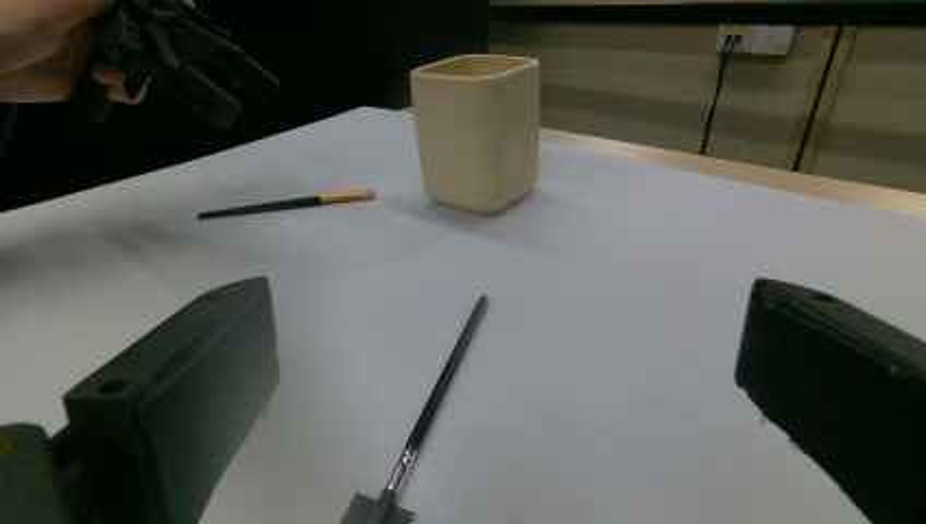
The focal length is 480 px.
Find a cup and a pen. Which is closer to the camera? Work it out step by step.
Cup: at (475, 90), depth ≈ 32.9 cm
Pen: at (341, 197), depth ≈ 43.1 cm
Depths: 32.9 < 43.1
Closer to the camera: cup
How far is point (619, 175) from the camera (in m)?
0.436
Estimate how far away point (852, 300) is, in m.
0.266
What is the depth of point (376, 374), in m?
0.248
